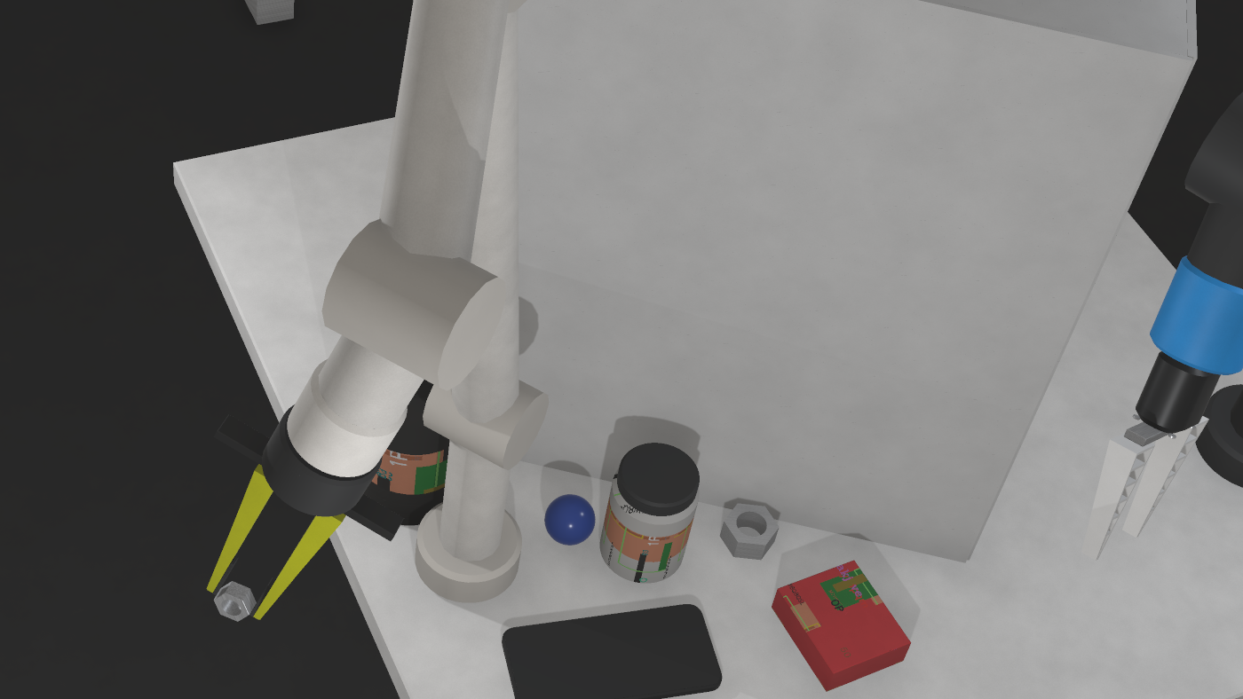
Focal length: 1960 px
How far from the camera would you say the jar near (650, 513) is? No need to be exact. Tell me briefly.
Maybe 145cm.
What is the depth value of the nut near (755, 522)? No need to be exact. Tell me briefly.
Roughly 157cm.
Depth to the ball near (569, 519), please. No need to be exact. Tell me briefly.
The camera is 151cm from the ball near (569, 519).
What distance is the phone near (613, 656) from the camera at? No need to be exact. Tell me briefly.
Its depth is about 147cm.
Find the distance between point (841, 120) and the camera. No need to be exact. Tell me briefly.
127cm, roughly.
